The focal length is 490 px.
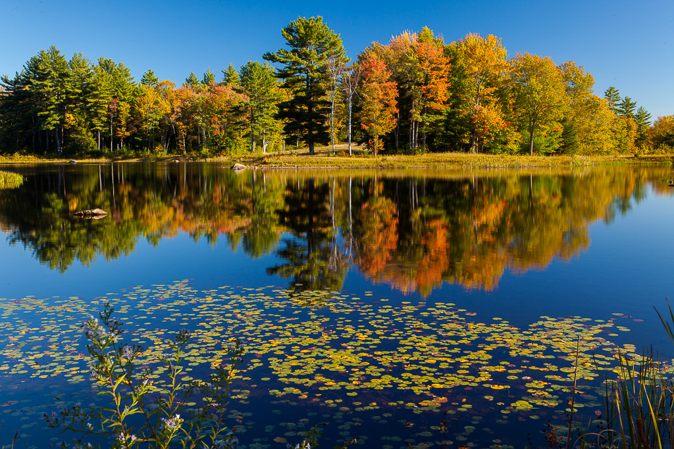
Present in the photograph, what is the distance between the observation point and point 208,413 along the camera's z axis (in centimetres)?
537

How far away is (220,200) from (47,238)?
36.9 feet

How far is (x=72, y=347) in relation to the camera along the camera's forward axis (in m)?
7.31

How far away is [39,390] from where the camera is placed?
19.5ft

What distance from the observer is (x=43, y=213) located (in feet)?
72.7

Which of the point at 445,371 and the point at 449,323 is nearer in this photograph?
the point at 445,371

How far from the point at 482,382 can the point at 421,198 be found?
20.9m

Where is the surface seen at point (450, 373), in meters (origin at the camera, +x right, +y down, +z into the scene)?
(1.46, 1.91, 6.28)

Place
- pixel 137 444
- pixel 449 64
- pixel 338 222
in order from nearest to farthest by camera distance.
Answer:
pixel 137 444 < pixel 338 222 < pixel 449 64

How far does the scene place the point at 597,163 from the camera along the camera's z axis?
70.6 meters

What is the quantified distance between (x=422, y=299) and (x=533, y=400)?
412 centimetres

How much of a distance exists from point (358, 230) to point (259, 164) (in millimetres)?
48497

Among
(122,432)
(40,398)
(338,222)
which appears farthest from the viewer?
(338,222)

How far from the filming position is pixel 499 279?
36.4ft

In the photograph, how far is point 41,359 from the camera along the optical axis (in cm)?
684

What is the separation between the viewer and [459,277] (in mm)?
11227

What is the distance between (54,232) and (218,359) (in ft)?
46.3

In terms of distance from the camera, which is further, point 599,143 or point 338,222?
point 599,143

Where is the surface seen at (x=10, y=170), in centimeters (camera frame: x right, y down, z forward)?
(-3990, -659, 5981)

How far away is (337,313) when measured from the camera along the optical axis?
29.0ft

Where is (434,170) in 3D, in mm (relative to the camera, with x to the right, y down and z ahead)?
(10607, -5857, 53156)

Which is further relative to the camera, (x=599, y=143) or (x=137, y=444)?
(x=599, y=143)

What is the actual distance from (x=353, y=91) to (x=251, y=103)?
21.7 meters
